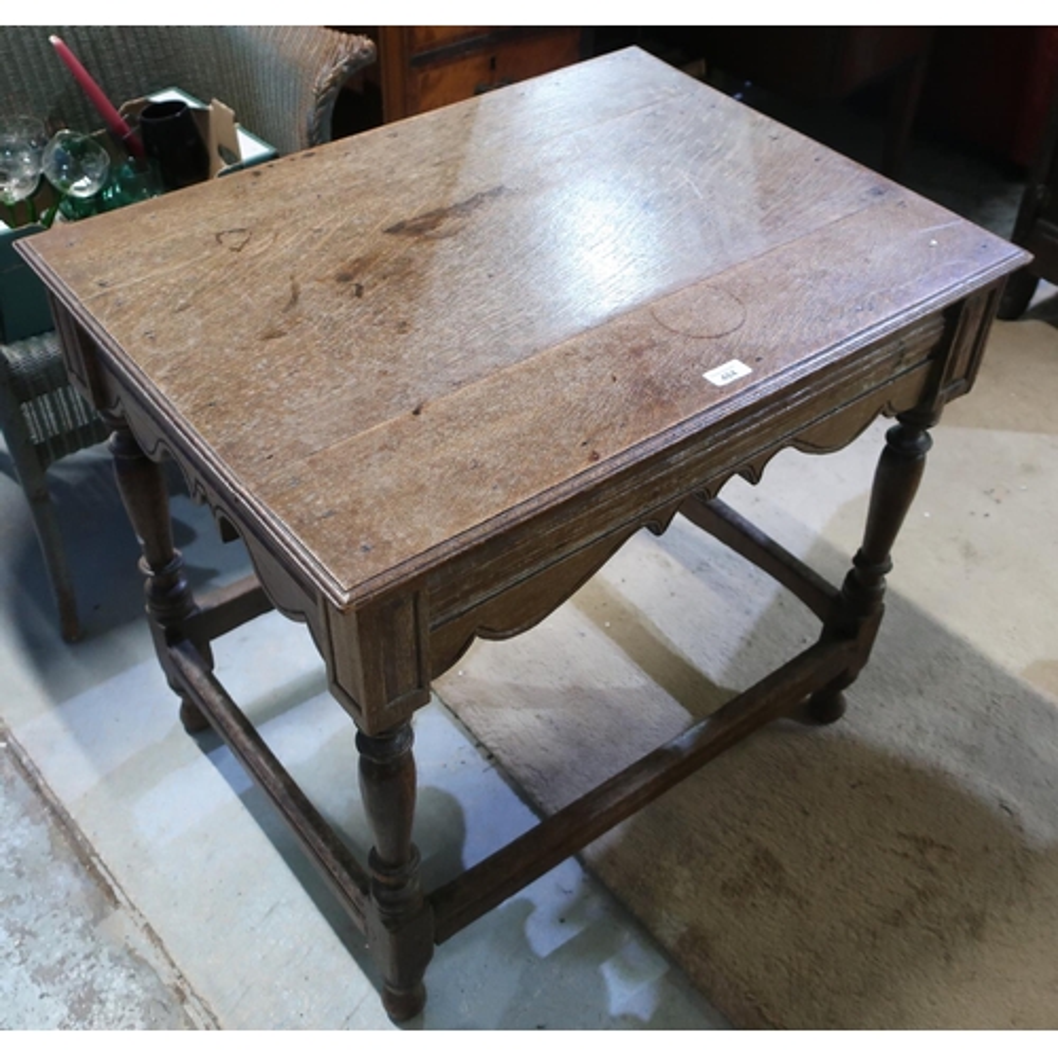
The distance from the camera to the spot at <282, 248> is 195.1 cm.
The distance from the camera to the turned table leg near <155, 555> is 216.3 cm.
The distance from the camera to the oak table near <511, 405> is 178.1 cm.
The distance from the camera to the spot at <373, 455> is 173.1 cm.
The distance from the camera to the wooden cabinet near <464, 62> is 281.1 cm.
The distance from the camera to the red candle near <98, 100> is 231.6 cm.
